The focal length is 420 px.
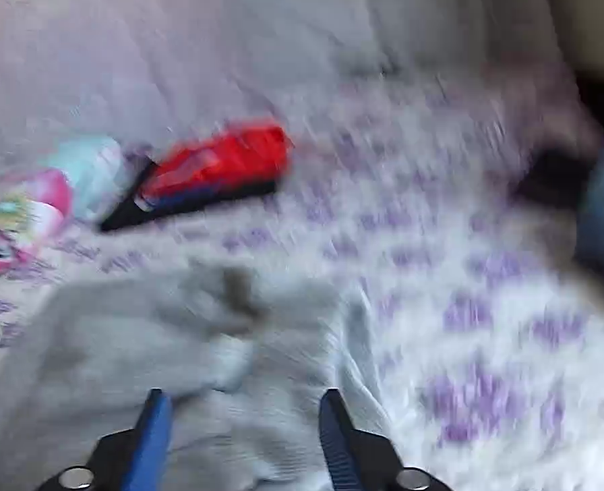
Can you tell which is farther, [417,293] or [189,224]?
[189,224]

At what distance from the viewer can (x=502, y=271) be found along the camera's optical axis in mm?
333

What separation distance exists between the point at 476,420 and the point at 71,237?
0.618 meters

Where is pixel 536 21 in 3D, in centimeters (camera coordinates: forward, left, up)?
(71.0, -52.9, 50.2)

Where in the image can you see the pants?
(189, 361)

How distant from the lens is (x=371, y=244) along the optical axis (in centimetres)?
41.7

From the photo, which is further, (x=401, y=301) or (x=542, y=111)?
(x=542, y=111)

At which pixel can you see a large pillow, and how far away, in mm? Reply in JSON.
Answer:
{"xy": [108, 3], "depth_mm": 719}

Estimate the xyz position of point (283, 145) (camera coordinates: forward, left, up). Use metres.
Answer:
(0.663, 0.027, 0.163)

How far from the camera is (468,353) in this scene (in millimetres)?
250

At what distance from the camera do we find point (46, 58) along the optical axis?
0.742 m

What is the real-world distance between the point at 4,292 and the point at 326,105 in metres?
0.608

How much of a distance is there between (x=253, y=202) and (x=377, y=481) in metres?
0.535

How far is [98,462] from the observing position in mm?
71

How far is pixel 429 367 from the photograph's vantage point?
244 mm

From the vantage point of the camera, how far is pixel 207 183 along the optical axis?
1.986 feet

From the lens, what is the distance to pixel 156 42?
766 mm

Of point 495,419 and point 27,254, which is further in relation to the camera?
point 27,254

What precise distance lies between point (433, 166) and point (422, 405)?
0.469m
